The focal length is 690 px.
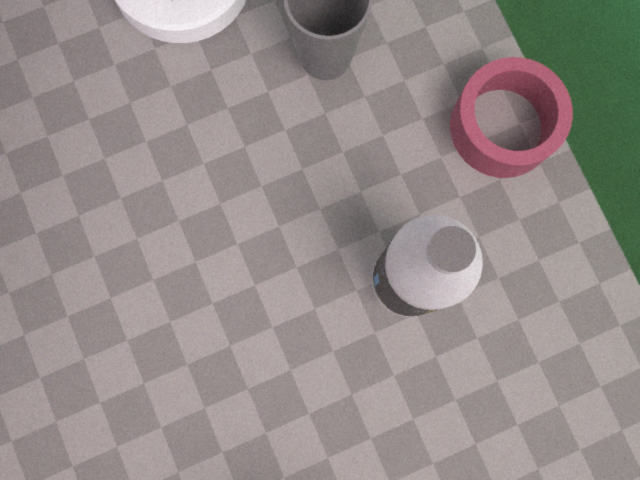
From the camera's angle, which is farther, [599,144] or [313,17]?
[599,144]

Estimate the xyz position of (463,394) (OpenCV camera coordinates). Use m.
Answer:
(0.131, 0.141, 0.628)

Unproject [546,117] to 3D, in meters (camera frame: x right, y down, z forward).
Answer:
(0.215, -0.116, 0.652)

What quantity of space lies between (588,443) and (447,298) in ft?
0.819

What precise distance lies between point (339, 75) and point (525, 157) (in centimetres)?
19.4

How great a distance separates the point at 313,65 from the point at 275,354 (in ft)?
0.881

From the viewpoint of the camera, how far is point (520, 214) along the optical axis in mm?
655

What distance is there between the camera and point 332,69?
2.101 ft

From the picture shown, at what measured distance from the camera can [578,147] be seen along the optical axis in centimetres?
103.7

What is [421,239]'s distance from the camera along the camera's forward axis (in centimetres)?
47.3

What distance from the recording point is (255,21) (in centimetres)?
68.2

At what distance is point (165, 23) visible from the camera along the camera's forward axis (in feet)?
2.112

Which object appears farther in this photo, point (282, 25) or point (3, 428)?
point (282, 25)

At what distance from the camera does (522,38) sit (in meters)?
1.065

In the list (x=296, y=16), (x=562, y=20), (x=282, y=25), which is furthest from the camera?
(x=562, y=20)

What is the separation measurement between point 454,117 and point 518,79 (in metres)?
0.069

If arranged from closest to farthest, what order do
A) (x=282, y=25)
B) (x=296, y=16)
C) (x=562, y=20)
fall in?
(x=296, y=16) → (x=282, y=25) → (x=562, y=20)

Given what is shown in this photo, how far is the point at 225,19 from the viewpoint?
0.663 metres

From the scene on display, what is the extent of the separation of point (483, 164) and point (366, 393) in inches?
9.33

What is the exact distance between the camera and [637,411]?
24.70 inches

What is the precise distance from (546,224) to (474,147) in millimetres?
108

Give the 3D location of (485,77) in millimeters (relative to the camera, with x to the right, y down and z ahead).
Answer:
(150, -148, 625)
